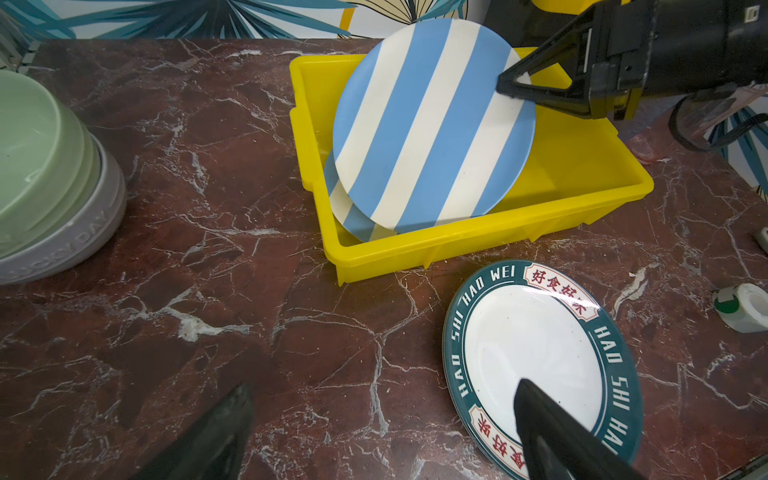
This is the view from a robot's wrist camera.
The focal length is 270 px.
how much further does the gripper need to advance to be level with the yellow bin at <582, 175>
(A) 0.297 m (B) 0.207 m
(A) 0.297 m

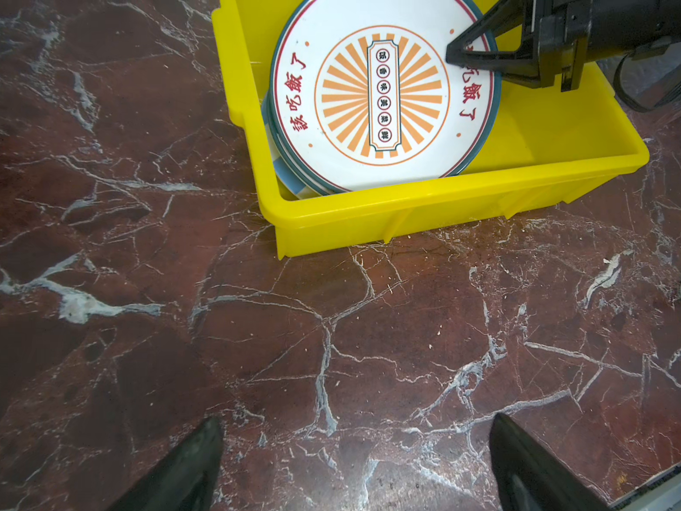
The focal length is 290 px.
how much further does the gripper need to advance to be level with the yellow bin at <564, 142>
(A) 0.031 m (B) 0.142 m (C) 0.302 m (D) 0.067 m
(C) 0.302 m

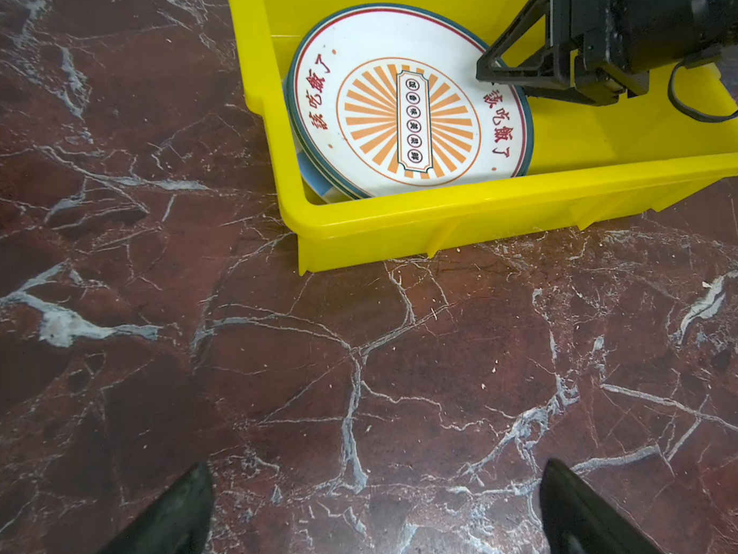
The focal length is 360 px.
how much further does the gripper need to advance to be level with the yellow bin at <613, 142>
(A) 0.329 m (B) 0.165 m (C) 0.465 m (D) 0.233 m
(A) 0.329 m

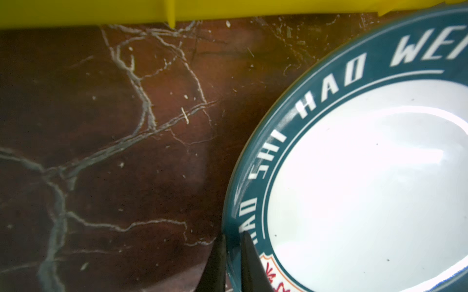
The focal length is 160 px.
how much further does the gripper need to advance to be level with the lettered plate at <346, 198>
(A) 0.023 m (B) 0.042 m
(A) 0.023 m

